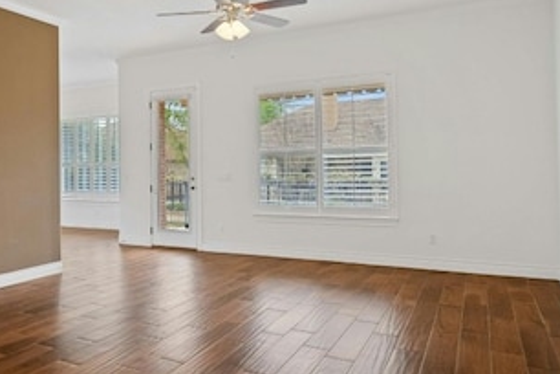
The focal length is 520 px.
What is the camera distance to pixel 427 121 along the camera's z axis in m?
6.57

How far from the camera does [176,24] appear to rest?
6271mm

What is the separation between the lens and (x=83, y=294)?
474 cm

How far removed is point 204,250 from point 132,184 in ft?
5.27

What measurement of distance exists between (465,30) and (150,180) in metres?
4.56

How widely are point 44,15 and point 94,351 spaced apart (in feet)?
13.0

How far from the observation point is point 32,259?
5.30 m

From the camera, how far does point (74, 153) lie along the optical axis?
10.3 m

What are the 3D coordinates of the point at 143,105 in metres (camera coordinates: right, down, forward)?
(-2.14, -1.28, 7.91)

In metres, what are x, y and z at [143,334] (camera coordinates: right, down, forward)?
(-0.99, 1.07, 3.65)

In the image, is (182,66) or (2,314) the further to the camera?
(182,66)

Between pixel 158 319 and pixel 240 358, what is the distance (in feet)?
3.35

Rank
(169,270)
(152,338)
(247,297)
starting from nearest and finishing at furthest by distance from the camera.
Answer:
(152,338), (247,297), (169,270)

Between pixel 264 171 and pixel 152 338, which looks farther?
pixel 264 171

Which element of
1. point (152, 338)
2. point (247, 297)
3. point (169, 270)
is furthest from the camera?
point (169, 270)

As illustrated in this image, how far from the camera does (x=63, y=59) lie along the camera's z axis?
7908 millimetres

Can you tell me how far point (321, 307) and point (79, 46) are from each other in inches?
198

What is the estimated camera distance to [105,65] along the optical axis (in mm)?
8476

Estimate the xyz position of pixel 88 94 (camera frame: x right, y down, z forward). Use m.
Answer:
(-3.91, -1.90, 10.11)

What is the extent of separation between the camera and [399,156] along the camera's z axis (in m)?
6.68

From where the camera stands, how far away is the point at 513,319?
4526 millimetres

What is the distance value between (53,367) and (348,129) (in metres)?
4.86

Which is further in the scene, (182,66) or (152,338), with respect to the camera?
(182,66)
